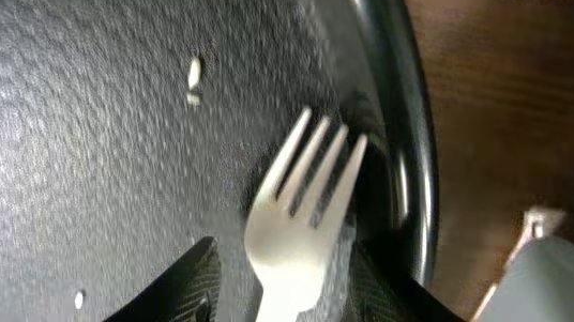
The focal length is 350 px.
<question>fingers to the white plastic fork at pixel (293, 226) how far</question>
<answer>0.01 meters.</answer>
